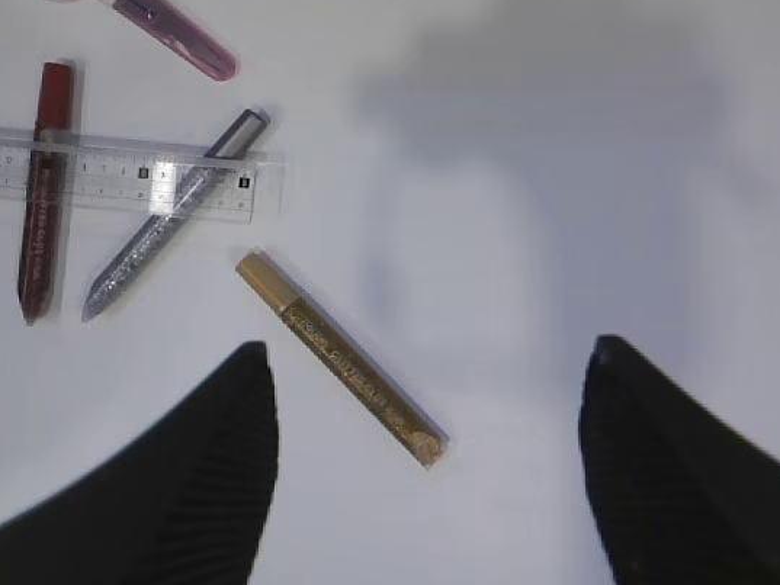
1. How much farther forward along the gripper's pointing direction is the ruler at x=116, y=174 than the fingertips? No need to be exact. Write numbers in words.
twenty-three centimetres
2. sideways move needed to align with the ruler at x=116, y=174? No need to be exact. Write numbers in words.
left: fourteen centimetres
